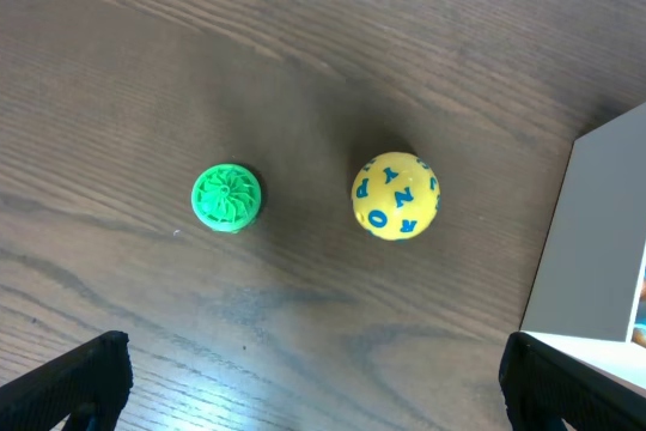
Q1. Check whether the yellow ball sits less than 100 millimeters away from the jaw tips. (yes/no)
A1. no

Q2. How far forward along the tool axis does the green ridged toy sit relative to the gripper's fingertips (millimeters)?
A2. 194 millimeters

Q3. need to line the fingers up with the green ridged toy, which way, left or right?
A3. left

